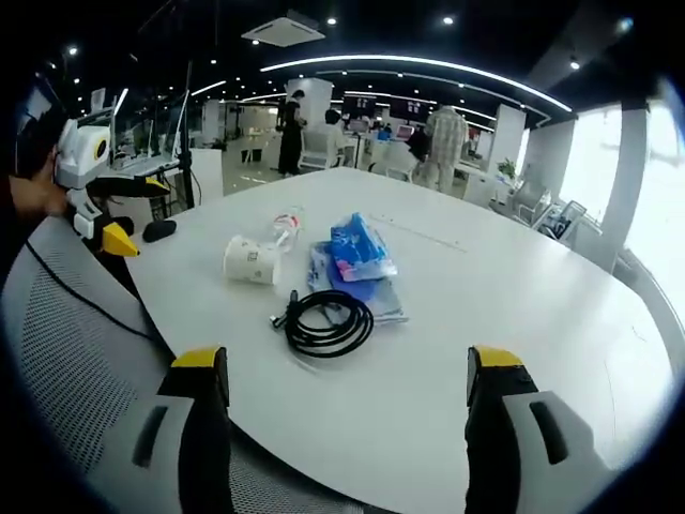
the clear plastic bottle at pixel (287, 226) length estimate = 3 inches
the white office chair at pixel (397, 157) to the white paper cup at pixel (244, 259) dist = 99 inches
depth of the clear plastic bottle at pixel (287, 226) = 17 inches
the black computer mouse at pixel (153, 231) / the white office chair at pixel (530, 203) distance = 125 inches
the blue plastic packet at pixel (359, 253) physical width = 4 inches
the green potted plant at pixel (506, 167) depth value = 106 inches
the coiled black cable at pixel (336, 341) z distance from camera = 10 inches
